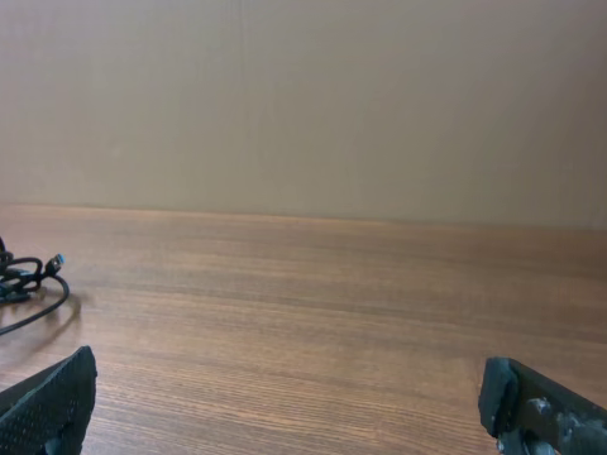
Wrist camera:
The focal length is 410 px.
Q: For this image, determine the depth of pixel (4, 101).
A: 67.2 cm
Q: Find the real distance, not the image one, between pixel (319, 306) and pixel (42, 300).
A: 31.4 cm
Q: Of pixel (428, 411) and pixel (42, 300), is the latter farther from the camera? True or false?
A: true
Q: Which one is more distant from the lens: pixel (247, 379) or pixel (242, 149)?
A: pixel (242, 149)
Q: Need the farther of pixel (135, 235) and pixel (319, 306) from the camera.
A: pixel (135, 235)
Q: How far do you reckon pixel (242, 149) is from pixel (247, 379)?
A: 38.2 cm
